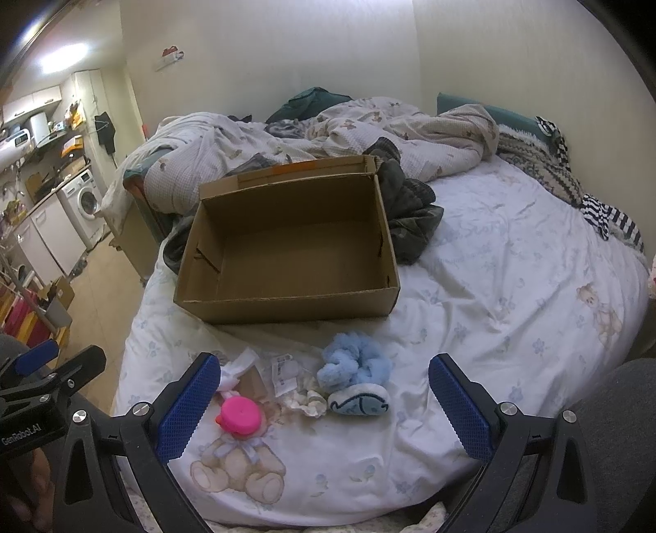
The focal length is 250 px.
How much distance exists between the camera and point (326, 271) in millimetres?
393

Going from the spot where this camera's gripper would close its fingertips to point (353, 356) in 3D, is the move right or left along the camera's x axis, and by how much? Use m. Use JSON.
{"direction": "right", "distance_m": 0.029}

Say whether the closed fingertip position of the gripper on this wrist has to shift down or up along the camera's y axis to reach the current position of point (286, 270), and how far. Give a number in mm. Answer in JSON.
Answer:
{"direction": "up", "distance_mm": 58}

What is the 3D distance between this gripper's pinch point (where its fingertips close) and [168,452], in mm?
92

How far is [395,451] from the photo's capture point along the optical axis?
0.700 feet

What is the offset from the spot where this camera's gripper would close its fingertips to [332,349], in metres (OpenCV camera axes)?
(0.006, 0.037, 0.150)

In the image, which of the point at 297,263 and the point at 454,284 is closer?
the point at 454,284

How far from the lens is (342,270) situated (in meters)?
0.390

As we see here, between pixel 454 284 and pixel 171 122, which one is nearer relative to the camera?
pixel 454 284

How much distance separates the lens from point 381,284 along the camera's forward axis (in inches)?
14.48

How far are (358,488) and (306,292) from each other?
27.6 centimetres

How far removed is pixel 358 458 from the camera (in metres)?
0.214

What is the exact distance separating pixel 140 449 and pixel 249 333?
30.4 centimetres

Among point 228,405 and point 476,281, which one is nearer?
point 228,405

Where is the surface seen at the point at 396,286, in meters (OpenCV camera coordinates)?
(0.077, 0.002, 0.269)

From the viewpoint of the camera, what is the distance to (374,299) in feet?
0.929

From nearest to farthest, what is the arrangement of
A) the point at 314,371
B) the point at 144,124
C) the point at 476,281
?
the point at 314,371 → the point at 476,281 → the point at 144,124

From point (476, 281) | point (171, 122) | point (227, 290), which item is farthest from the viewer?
point (171, 122)

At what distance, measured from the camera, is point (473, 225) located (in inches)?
18.00

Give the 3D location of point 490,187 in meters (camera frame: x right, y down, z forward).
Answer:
(0.492, -0.289, 0.597)

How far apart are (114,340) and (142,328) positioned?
1.027 metres

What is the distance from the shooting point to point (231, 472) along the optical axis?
0.207 meters

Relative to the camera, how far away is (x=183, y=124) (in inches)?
34.27

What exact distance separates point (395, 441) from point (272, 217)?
0.380 metres

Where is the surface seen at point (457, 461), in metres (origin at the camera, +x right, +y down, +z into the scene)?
(0.138, 0.186, 0.188)

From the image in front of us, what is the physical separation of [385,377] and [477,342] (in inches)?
5.59

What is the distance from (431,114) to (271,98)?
1132 millimetres
